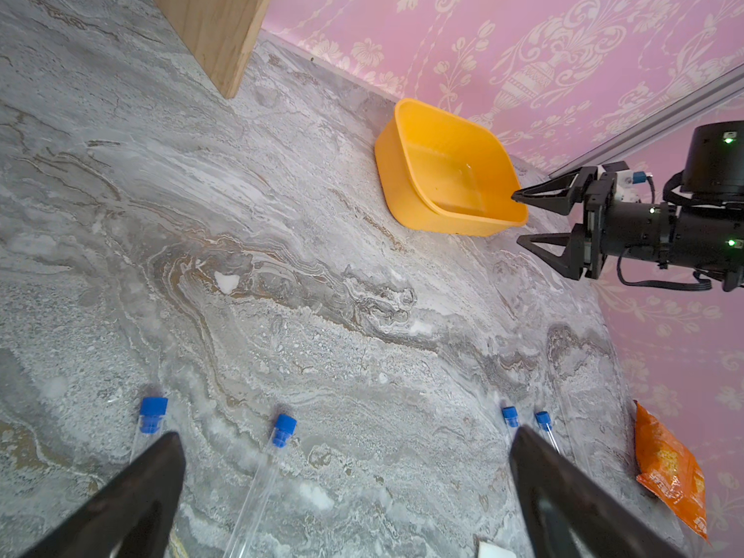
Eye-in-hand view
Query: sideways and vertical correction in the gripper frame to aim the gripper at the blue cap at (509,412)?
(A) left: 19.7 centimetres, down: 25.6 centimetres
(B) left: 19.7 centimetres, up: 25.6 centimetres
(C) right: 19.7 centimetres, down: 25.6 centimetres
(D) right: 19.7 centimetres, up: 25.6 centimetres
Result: (C) right: 19.7 centimetres, down: 25.6 centimetres
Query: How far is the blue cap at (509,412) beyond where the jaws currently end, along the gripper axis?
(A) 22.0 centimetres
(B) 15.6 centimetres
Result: (A) 22.0 centimetres
